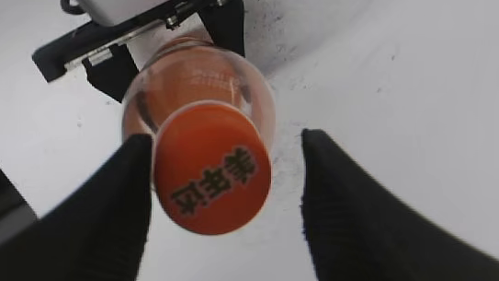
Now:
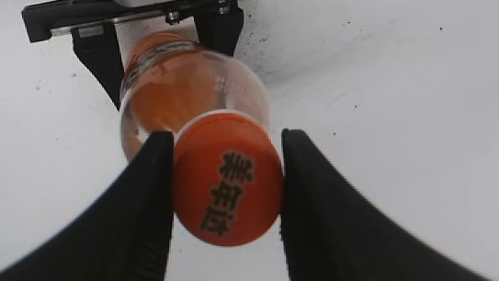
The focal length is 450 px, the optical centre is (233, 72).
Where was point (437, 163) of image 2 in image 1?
[497, 94]
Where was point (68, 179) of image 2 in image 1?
hidden
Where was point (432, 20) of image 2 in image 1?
out of view
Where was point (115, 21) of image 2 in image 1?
[121, 41]
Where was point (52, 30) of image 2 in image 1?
[66, 65]
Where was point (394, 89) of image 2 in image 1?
[429, 31]
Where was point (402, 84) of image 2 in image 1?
[436, 23]
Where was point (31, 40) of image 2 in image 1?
[48, 80]
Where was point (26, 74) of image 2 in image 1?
[64, 113]
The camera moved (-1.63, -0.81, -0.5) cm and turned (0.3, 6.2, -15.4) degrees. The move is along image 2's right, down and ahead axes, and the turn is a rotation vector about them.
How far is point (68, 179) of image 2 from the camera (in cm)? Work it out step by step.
Same point in image 1: hidden, so can't triangulate
Depth by eye ≈ 34.2 cm
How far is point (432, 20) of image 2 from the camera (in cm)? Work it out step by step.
Same point in image 1: out of view, so can't triangulate
Depth by eye ≈ 37.0 cm
